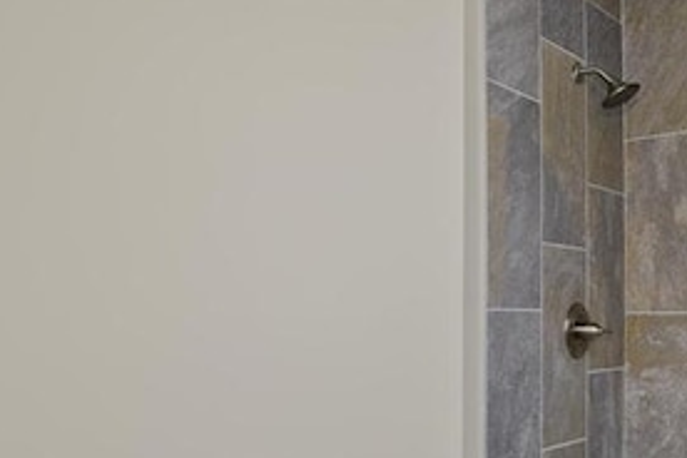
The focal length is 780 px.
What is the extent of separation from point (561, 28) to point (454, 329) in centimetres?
100

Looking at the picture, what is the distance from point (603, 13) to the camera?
2.57m

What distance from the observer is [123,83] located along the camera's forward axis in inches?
75.3

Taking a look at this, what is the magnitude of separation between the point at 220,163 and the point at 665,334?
4.99 feet

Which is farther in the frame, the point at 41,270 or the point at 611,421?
the point at 611,421

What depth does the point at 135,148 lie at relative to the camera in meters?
1.90

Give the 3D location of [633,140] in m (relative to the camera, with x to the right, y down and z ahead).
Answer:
(0.95, -0.28, 2.60)

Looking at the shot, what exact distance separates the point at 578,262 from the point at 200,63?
1.23m

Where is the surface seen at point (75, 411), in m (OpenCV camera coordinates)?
(-0.64, 0.44, 1.82)

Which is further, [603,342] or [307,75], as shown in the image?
[603,342]

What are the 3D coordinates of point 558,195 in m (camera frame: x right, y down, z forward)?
(0.62, -0.09, 2.27)

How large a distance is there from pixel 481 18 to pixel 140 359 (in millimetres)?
1190

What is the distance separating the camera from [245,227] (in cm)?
190

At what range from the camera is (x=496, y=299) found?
78.1 inches

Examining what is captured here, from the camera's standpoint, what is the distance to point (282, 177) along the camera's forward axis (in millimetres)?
1921

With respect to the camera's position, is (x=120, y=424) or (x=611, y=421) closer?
(x=120, y=424)

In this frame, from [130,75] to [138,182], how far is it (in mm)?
255

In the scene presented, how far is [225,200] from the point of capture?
190cm

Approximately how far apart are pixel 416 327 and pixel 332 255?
0.27 metres

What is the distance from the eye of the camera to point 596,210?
2.44 m

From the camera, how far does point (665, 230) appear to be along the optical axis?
8.20 ft
